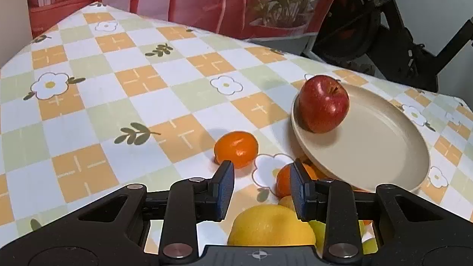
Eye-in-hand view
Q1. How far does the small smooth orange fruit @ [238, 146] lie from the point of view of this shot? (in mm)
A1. 260

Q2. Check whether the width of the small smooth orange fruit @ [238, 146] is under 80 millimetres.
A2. yes

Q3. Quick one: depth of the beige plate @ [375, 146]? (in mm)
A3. 345

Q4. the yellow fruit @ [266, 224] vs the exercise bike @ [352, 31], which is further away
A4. exercise bike

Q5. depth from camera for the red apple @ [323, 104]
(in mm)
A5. 306

